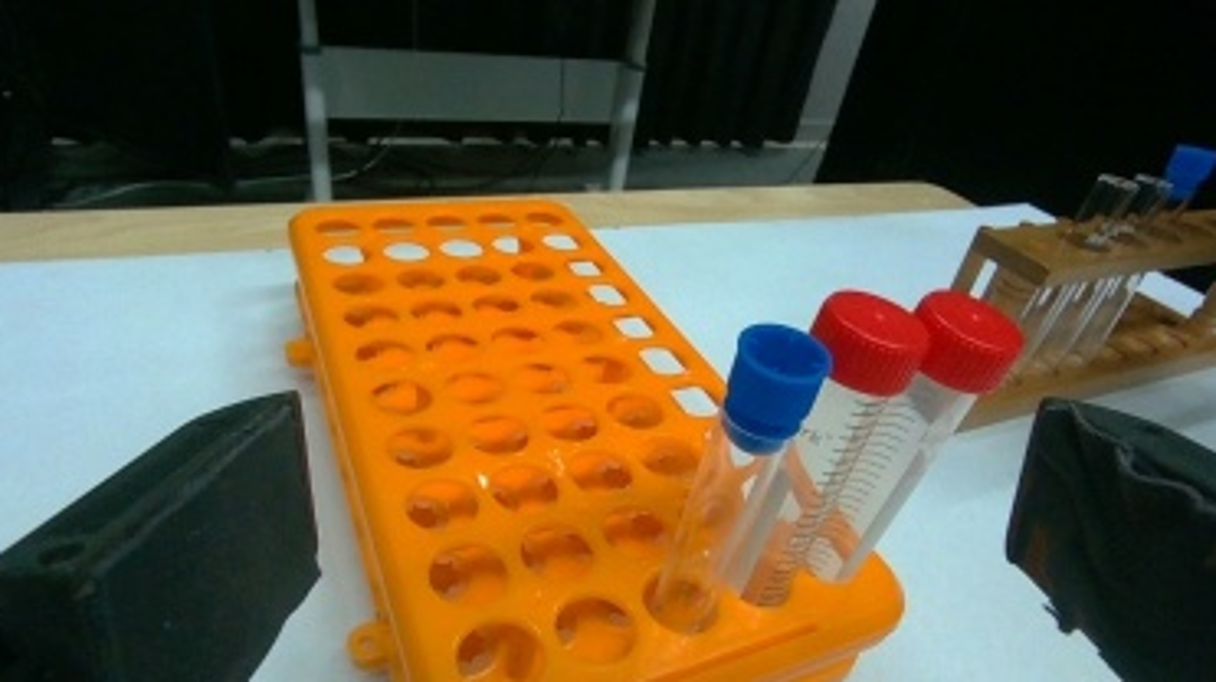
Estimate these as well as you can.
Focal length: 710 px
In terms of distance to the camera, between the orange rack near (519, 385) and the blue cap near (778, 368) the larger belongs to the orange rack.
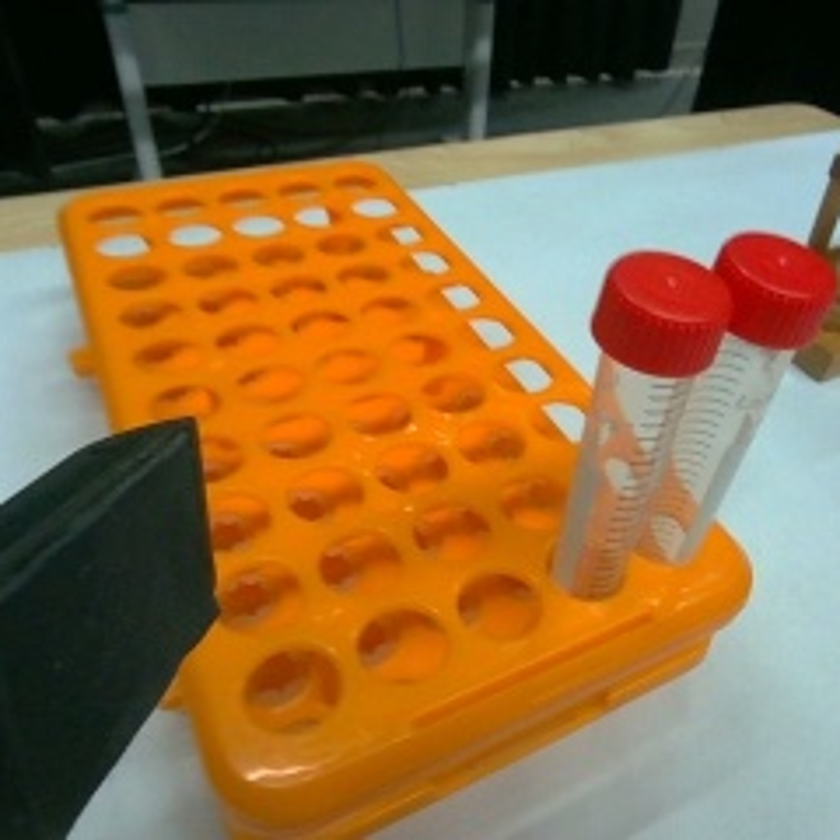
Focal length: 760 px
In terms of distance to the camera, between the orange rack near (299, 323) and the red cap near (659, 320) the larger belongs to the orange rack.
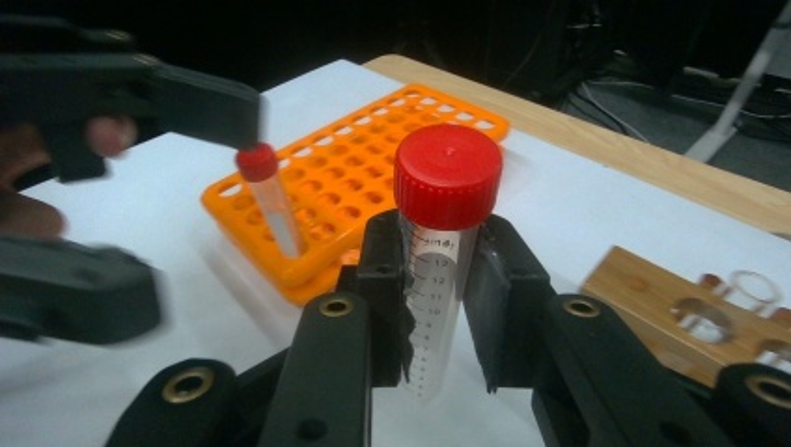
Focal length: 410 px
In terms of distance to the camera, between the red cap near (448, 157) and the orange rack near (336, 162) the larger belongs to the orange rack.
